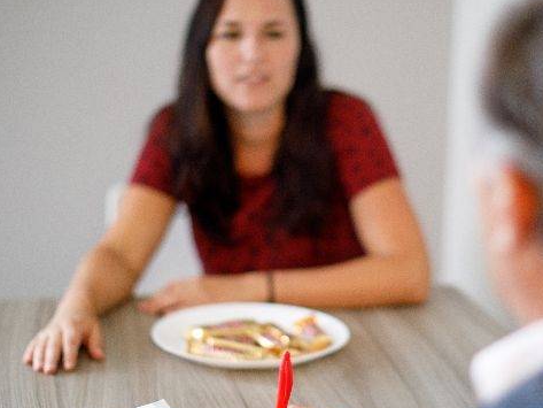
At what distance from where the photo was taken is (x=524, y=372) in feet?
2.01

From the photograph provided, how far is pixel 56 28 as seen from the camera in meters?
2.92

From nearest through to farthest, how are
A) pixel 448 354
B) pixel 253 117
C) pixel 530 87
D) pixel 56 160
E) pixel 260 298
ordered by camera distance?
pixel 530 87
pixel 448 354
pixel 260 298
pixel 253 117
pixel 56 160

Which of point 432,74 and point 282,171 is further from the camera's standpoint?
point 432,74

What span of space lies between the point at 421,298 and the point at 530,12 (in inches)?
49.5

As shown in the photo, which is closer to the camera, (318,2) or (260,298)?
(260,298)

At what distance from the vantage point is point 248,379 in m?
1.39

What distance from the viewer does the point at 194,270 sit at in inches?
117

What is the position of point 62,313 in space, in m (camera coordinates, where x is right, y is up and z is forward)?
(-0.35, -0.19, 1.59)

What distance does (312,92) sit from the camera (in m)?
2.13

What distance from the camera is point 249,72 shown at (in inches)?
78.6

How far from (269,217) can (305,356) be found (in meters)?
0.67

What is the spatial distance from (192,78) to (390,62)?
117 centimetres

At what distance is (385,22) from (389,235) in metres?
1.36

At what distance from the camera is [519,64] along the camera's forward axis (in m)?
0.56

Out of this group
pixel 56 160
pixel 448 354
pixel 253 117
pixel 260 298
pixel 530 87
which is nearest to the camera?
pixel 530 87

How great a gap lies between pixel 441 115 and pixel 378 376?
1895 mm

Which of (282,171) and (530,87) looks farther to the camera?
(282,171)

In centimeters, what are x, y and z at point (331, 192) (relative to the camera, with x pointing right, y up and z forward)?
(14, 3, 208)

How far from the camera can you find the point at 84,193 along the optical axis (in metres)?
3.01

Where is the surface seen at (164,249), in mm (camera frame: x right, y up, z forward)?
(-341, -148, 2984)

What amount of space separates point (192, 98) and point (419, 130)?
1.26 meters

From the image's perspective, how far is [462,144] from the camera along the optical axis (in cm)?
302
